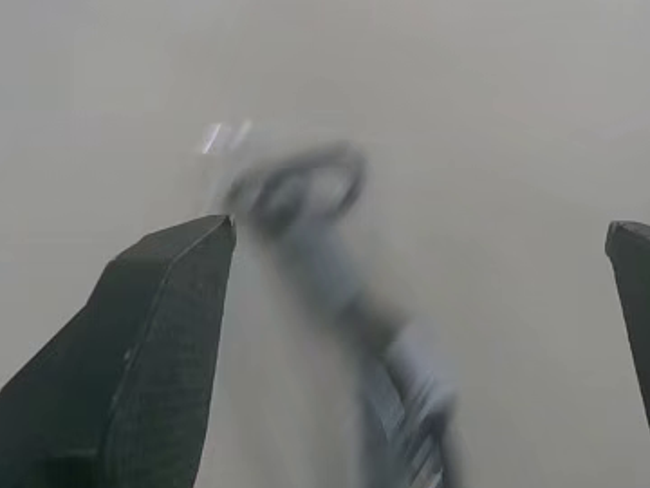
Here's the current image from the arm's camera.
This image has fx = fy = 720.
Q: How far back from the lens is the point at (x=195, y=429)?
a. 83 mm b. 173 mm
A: a. 83 mm
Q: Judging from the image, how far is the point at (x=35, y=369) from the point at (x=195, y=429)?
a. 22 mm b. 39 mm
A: a. 22 mm
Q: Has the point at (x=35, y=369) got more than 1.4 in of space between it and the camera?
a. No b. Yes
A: b. Yes
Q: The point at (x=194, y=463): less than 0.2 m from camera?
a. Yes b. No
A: a. Yes
